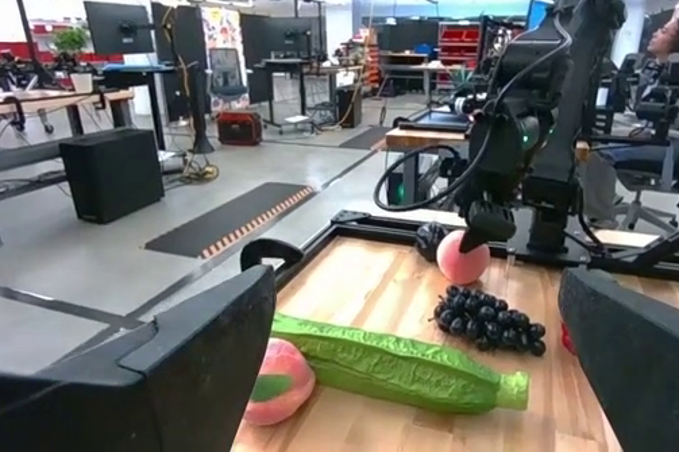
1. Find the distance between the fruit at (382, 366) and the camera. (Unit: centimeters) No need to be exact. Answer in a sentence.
The camera is separated from the fruit at (382, 366) by 42 cm.
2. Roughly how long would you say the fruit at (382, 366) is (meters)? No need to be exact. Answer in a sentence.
The physical length of the fruit at (382, 366) comes to roughly 0.22 m.
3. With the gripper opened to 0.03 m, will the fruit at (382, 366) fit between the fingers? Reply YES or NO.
NO
